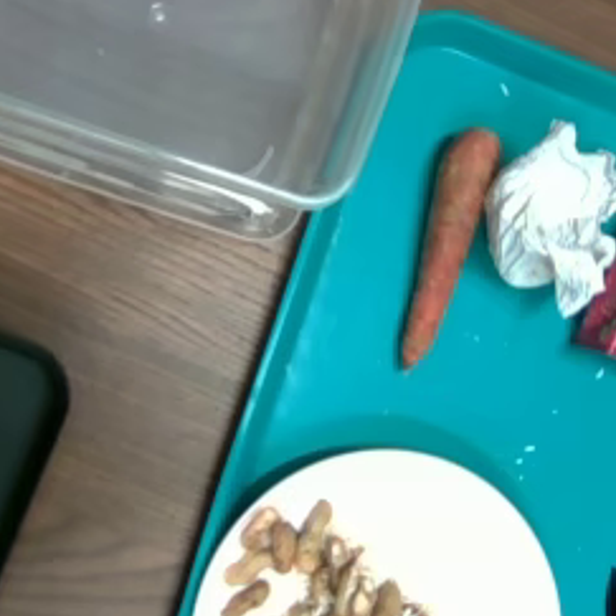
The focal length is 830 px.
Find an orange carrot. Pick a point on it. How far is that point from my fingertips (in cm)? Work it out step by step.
Where the fingertips would meet: pixel (209, 582), depth ~ 9.5 cm
Orange carrot: pixel (477, 148), depth ~ 40.9 cm
Forward = object depth - fingertip depth = 40.9 - 9.5 = 31.4 cm
Right of the fingertips ~ 13.0 cm
Down from the fingertips ~ -10.5 cm
Distance = sqrt(forward**2 + right**2 + down**2) = sqrt(31.4**2 + 13.0**2 + (-10.5)**2) = 35.6 cm
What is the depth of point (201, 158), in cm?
41.5
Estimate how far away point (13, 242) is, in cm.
40.2
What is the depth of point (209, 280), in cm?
41.6
